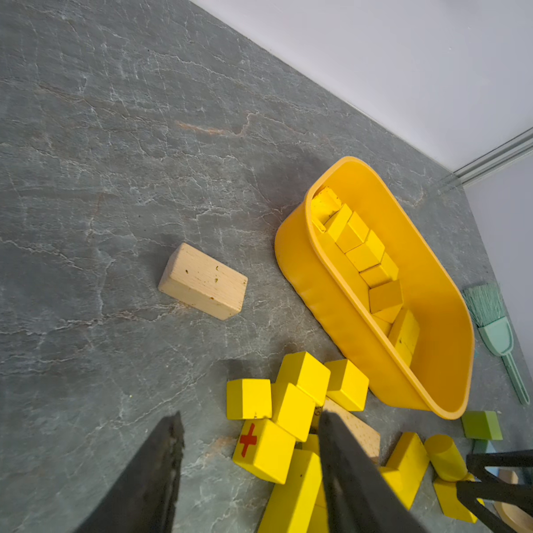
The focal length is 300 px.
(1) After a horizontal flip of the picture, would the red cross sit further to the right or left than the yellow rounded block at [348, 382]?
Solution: Right
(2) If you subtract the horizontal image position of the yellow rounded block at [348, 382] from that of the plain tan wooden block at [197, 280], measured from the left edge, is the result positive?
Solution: No
